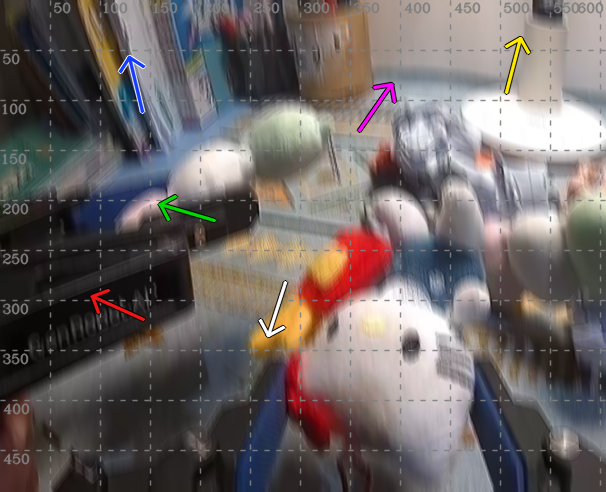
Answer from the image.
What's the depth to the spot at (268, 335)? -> Approx. 13.3 cm
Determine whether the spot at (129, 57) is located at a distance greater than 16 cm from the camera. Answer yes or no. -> Yes
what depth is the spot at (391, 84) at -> Approx. 48.8 cm
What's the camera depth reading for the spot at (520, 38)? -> Approx. 37.5 cm
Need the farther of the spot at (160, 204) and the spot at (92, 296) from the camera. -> The spot at (160, 204)
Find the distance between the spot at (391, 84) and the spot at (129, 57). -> Approx. 32.9 cm
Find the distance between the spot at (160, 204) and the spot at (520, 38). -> Approx. 43.8 cm
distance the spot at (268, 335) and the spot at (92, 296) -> Approx. 6.6 cm
